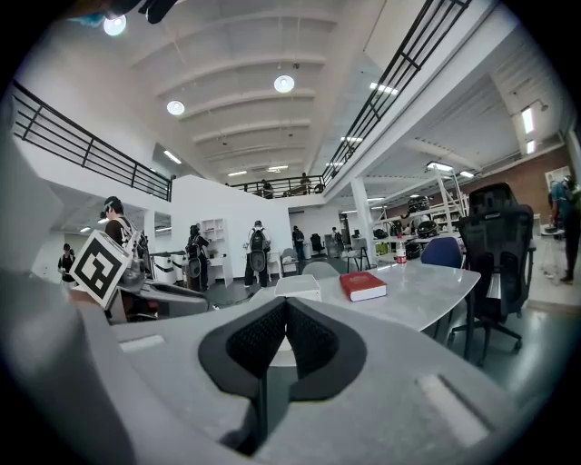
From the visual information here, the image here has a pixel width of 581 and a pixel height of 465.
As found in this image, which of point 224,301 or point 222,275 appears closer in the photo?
point 224,301

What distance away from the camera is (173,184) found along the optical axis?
12.189 feet

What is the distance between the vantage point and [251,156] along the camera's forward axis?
6.324 metres

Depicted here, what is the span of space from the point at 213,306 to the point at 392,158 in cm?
487.5

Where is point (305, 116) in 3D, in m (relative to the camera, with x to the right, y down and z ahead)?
(0.712, -4.516, 4.566)

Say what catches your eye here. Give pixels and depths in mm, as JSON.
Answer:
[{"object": "box", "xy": [298, 287], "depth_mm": 606}, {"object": "red book", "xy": [363, 285], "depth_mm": 559}]

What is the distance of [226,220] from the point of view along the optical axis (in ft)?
12.265

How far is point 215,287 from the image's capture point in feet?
10.498

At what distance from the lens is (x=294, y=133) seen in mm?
5307

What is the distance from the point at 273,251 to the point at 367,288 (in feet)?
11.120

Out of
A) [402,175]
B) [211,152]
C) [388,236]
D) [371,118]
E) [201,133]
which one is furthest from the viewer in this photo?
[211,152]

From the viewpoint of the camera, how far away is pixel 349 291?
0.540m

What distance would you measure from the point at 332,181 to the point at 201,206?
4232mm

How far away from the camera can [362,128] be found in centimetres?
267.8

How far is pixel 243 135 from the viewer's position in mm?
5070

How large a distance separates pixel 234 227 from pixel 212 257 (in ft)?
3.605

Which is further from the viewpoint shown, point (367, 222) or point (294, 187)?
point (294, 187)

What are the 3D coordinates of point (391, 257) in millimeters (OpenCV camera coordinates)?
(2180, 589, 2446)
